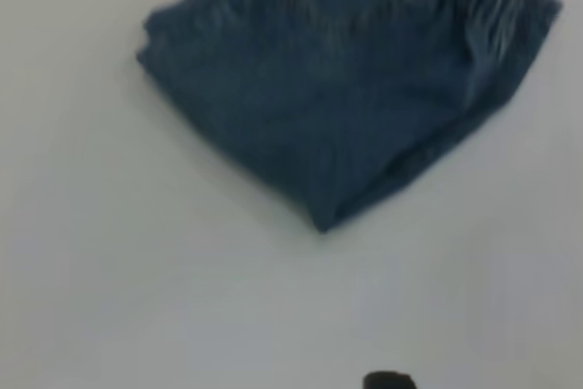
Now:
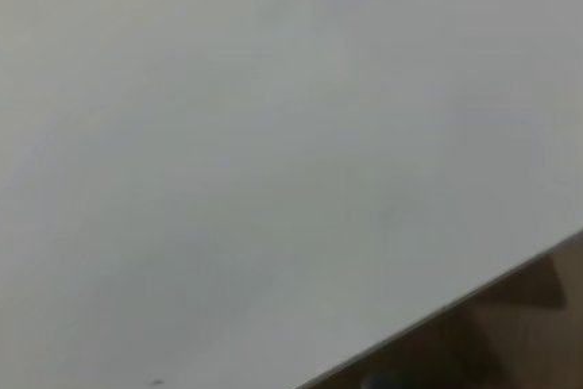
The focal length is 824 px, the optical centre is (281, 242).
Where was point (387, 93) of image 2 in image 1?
[372, 360]
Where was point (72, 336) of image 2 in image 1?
out of view
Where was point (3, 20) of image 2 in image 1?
[48, 340]
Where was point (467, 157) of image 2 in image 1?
out of view
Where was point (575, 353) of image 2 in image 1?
out of view
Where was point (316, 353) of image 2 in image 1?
out of view
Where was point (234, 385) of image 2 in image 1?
out of view
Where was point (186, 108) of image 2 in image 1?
out of view
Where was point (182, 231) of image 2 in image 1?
out of view
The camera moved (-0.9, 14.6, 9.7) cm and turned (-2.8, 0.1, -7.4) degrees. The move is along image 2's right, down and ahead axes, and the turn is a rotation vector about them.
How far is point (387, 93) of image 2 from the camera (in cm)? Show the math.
Match in image 1: (372, 360)
Lens distortion: small
Without the rotation = (372, 360) rotated by (2.8, -0.1, 7.4) degrees = (357, 330)
Disparity in y = 330 − 93 = 237 px
Pixels from centre = 330 − 242 = 88 px
Depth = (focal length × move down − pixels from centre × move ahead) ÷ disparity = (824 × 14.6 − 88 × 9.7) ÷ 237 = (12030.4 − 853.6) ÷ 237 = 11176.8 ÷ 237 = 47.2 cm
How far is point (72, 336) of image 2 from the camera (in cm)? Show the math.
Match in image 1: out of view, so can't triangulate
Depth by eye ≈ 41.2 cm
